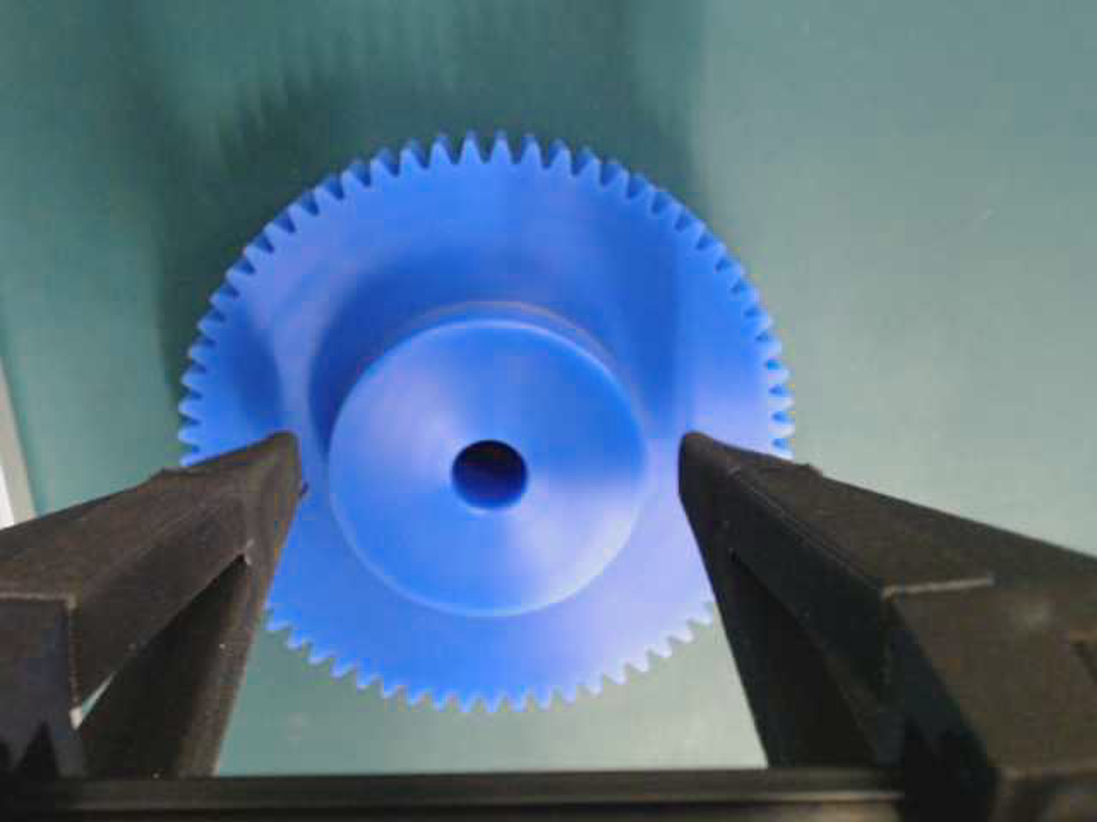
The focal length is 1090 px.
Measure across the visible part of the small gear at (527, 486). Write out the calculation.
Actual span ≈ 9.9 cm
Edges: (359, 163), (625, 673)
Span in the image = √((625 − 359)² + (673 − 163)²) = 575 px
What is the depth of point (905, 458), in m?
0.20
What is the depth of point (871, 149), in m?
0.18
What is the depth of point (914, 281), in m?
0.19
